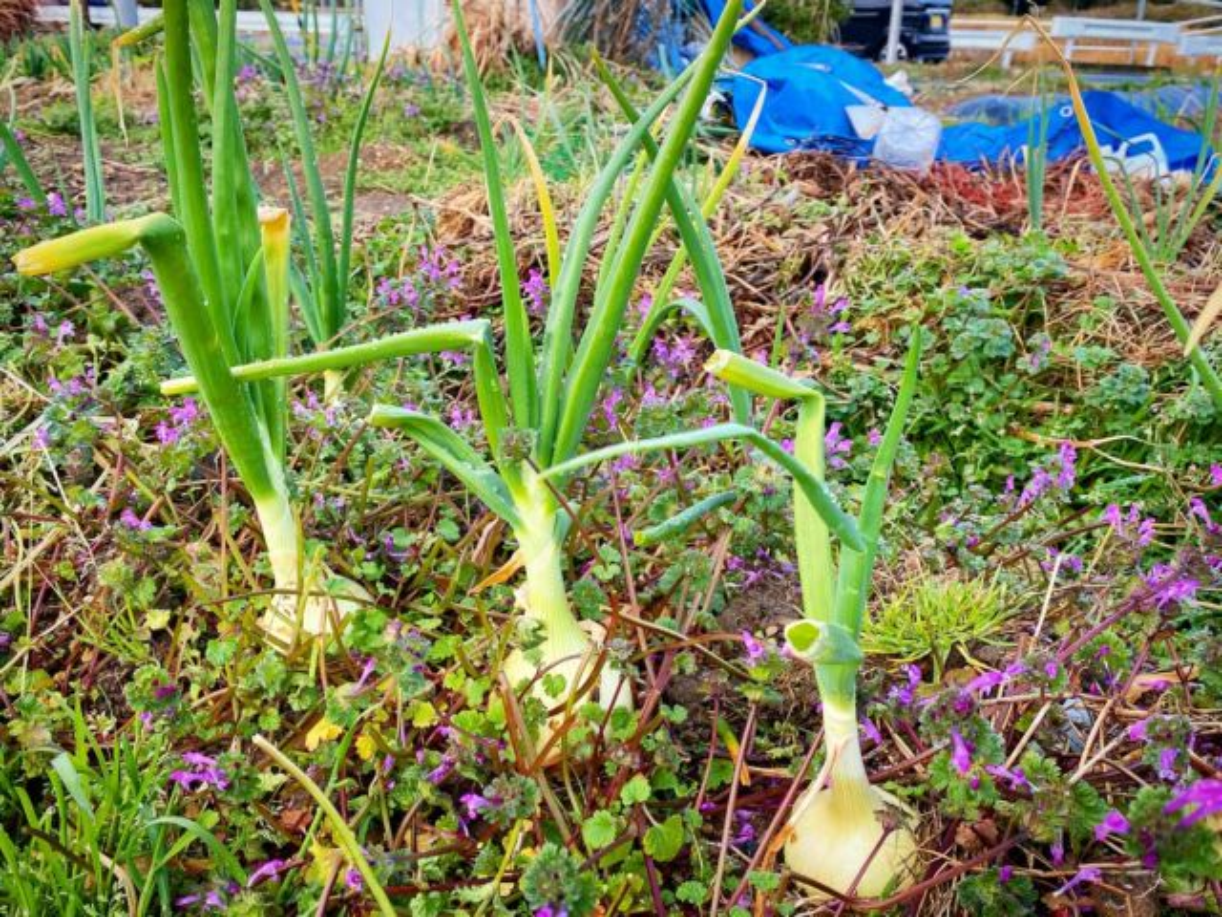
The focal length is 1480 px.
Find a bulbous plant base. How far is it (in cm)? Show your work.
Position in the image: (573, 679)
Opposite edges: (539, 763), (600, 625)
Span in the image = sqrt((600 - 539)**2 + (763 - 625)**2) = 151 px
Physical span ~ 10.0 cm
Depth = focal length * physical span / span in the image = 1480 * 10.0 / 151 = 98.0 cm
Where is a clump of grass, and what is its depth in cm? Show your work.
Position in the image: (938, 619)
Opposite edges: (865, 639), (1007, 602)
Span in the image = sqrt((1007 - 865)**2 + (639 - 602)**2) = 147 px
Physical span ~ 10.8 cm
Depth = focal length * physical span / span in the image = 1480 * 10.8 / 147 = 108.7 cm
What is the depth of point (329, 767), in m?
0.980
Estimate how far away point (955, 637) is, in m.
1.072
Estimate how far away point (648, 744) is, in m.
0.956
